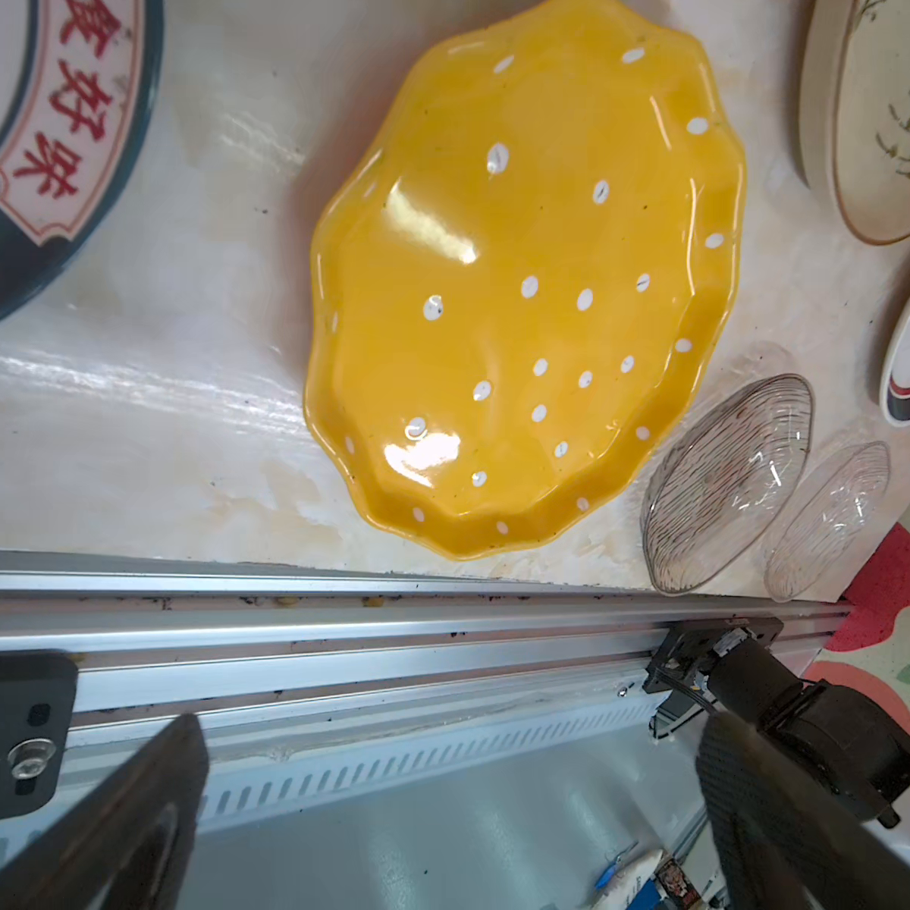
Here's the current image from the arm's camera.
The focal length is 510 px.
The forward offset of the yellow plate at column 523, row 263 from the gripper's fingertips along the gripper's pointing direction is 14.3 centimeters.
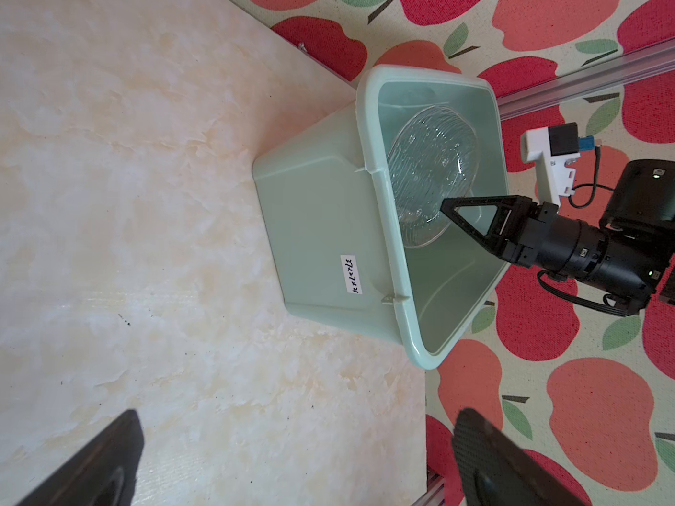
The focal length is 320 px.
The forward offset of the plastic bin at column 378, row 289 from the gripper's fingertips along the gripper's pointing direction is 18.2 centimeters.
